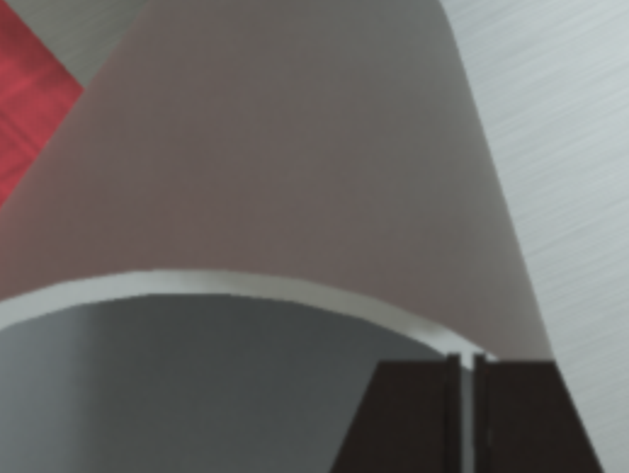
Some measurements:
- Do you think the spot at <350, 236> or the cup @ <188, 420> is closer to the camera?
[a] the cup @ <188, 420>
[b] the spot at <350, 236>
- b
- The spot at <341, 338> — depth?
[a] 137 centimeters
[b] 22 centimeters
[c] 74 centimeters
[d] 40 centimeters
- b
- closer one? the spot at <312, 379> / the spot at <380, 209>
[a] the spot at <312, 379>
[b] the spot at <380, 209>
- b
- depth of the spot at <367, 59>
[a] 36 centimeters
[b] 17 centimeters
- b
